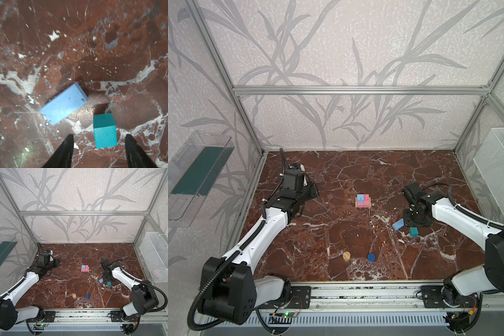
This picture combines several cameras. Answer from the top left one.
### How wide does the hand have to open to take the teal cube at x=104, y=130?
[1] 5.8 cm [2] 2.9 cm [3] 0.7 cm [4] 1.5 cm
[2] 2.9 cm

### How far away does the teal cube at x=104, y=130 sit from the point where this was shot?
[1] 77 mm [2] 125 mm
[2] 125 mm

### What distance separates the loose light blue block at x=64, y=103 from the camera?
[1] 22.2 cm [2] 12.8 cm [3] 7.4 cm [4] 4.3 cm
[2] 12.8 cm

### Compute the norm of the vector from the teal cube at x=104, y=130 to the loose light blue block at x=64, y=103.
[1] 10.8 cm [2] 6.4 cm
[2] 6.4 cm

